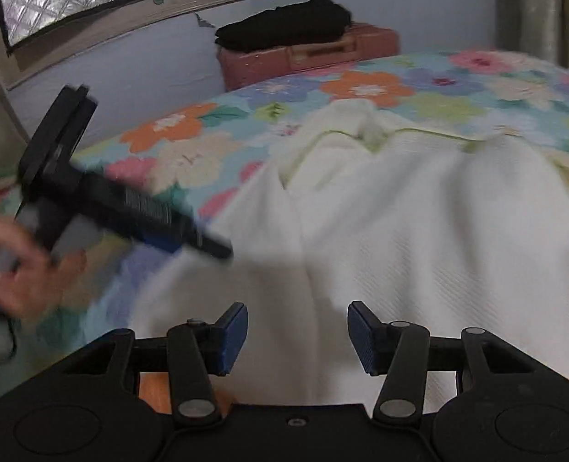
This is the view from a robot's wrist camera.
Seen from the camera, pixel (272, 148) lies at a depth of 0.459 meters.
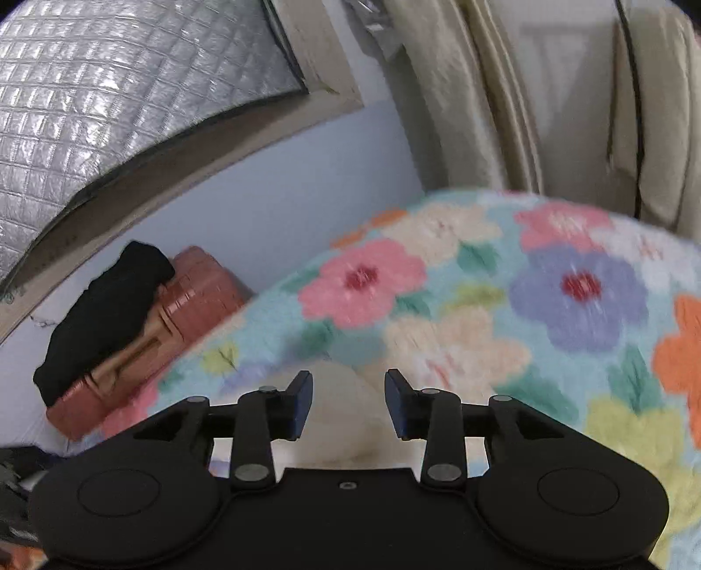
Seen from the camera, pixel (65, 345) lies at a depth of 0.390 meters.
